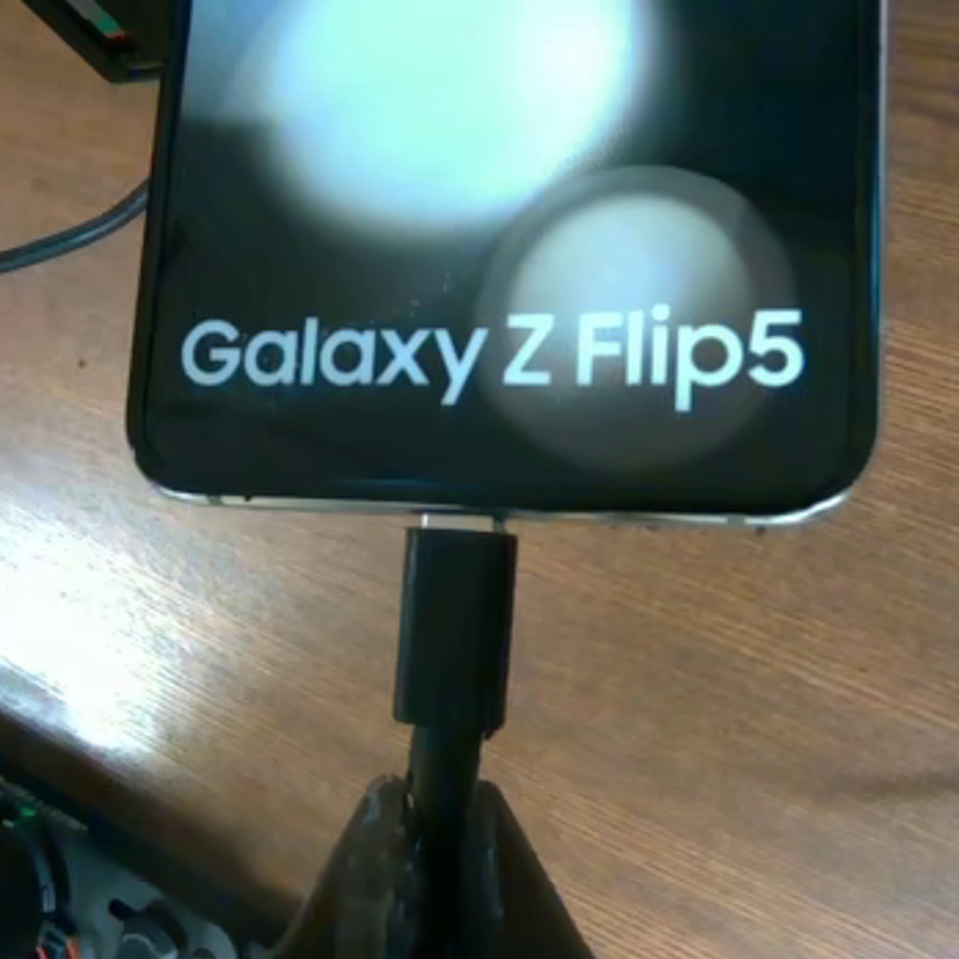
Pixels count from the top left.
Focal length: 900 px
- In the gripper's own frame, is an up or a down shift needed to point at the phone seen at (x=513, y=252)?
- up
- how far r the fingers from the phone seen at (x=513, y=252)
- 5.9 cm
